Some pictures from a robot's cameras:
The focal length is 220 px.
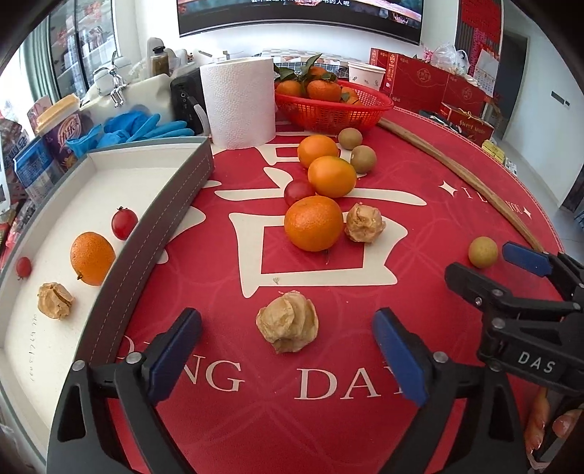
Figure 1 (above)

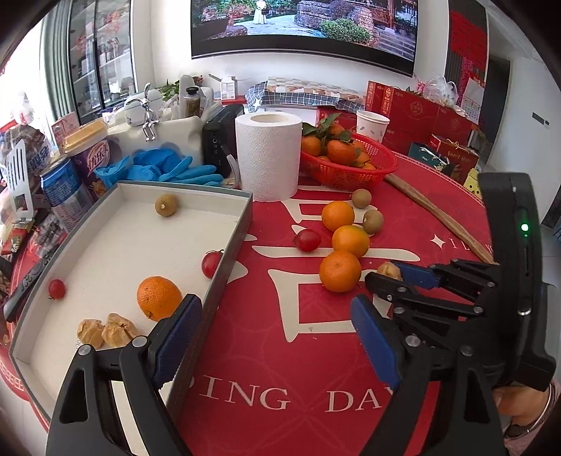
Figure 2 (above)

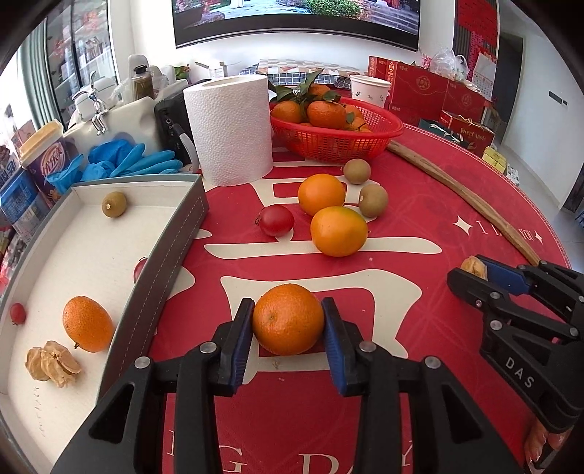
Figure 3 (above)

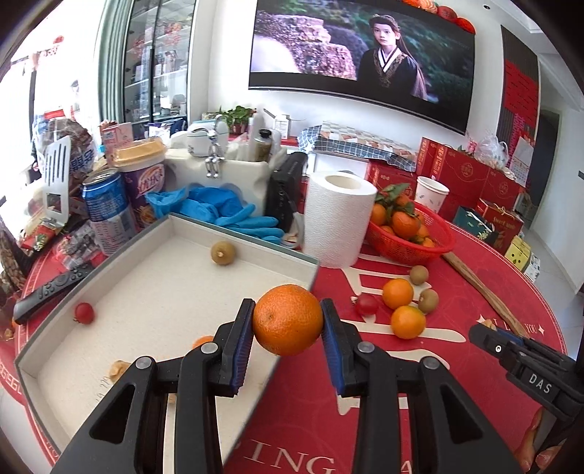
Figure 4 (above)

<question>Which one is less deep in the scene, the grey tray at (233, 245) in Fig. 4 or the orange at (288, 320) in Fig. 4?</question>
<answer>orange</answer>
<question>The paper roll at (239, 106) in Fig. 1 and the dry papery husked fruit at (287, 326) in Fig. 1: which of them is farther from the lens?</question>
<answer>paper roll</answer>
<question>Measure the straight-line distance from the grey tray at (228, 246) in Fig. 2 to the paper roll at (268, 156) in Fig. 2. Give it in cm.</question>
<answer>11.5</answer>
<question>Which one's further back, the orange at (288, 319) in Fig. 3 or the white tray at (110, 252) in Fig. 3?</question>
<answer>white tray</answer>
